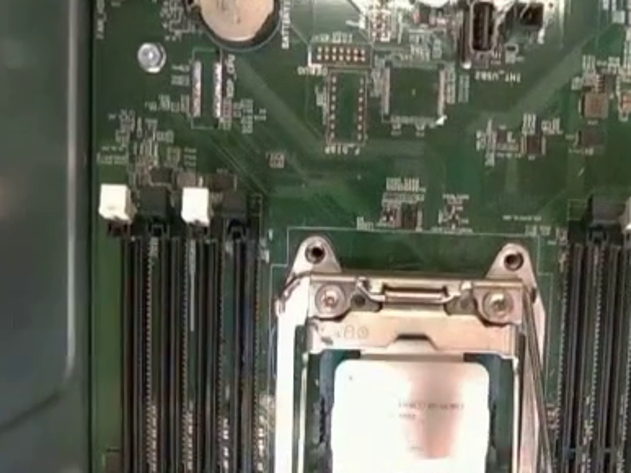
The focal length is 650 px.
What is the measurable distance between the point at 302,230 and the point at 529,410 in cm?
8.4

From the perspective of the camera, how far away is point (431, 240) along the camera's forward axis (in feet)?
0.598

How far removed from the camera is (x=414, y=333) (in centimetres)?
17.7

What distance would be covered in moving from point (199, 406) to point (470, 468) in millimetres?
79

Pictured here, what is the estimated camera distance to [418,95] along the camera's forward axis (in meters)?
0.181

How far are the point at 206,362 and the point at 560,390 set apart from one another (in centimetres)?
10.2

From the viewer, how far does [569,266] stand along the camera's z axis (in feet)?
0.580

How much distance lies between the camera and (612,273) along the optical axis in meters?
0.174

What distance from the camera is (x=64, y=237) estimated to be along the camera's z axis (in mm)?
183

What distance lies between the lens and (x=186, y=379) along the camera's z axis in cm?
18.8

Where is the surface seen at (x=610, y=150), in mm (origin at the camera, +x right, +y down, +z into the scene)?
(85, -25, 177)

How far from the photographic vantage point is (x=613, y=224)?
0.534ft

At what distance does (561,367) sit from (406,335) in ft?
0.154

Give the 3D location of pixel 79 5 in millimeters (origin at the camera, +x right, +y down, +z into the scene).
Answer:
(-63, -62, 184)

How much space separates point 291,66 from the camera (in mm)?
184

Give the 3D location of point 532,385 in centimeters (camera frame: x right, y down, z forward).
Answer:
(6.3, 4.3, 18.0)

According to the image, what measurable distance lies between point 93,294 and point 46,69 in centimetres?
6.1

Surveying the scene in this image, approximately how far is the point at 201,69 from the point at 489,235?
9.3cm
